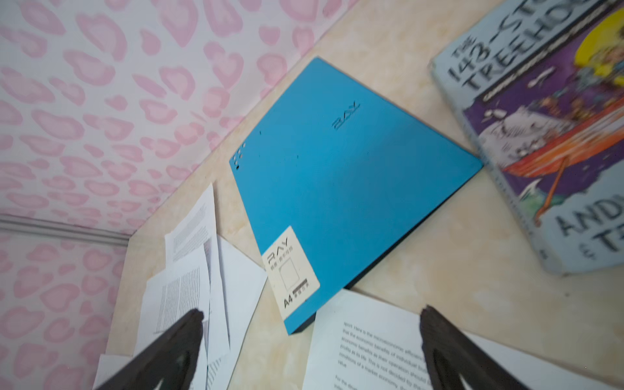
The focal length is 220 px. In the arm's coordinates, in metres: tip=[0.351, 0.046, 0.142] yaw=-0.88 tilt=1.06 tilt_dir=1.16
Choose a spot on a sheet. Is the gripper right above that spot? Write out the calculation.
Sheet: pixel (367, 342)
Going straight down, the gripper lands at: (402, 309)
Gap right in the picture ≈ -0.036 m
Gap up in the picture ≈ -0.026 m
Picture right, in the arm's axes = (cos(yaw), sin(yaw)) = (cos(-0.88), sin(-0.88)) = (0.637, -0.771)
Picture up, in the arm's axes = (-sin(yaw), cos(yaw)) = (0.771, 0.637)
Move = gap right × picture right + gap up × picture up = -0.036 × (0.637, -0.771) + (-0.026) × (0.771, 0.637) = (-0.043, 0.011) m
New position = tip + move = (0.351, 0.046) + (-0.043, 0.011) = (0.308, 0.057) m
Distance to move = √((-0.043)² + 0.011²) = 0.044 m
Lined up (within 0.02 m)? 0.044 ≥ 0.02, so no
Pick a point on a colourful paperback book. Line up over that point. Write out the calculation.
Colourful paperback book: pixel (529, 75)
Going straight down, the gripper lands at: (402, 309)
Gap right in the picture ≈ 0.124 m
Gap up in the picture ≈ 0.147 m
Picture right, in the arm's axes = (cos(yaw), sin(yaw)) = (cos(-0.88), sin(-0.88)) = (0.637, -0.771)
Picture up, in the arm's axes = (-sin(yaw), cos(yaw)) = (0.771, 0.637)
Move = gap right × picture right + gap up × picture up = 0.124 × (0.637, -0.771) + 0.147 × (0.771, 0.637) = (0.192, -0.002) m
New position = tip + move = (0.351, 0.046) + (0.192, -0.002) = (0.543, 0.044) m
Distance to move = √(0.192² + (-0.002)²) = 0.192 m
Lined up before the move (within 0.02 m)? 0.192 ≥ 0.02, so no
